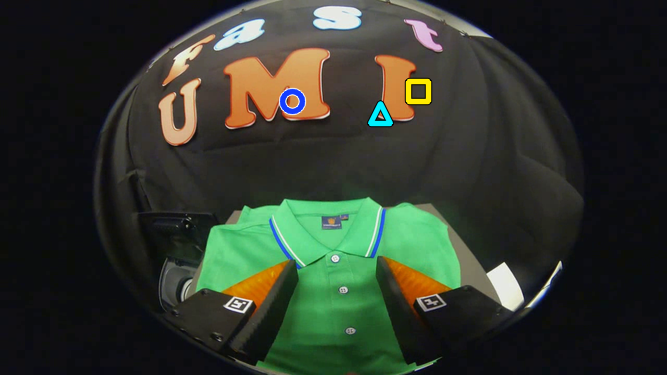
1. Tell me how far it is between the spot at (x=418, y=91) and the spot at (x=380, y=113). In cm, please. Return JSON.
{"value_cm": 21.2}
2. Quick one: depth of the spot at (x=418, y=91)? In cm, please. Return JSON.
{"value_cm": 48.3}
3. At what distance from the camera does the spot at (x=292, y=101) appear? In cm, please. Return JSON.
{"value_cm": 47.5}
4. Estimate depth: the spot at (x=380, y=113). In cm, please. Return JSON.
{"value_cm": 52.6}
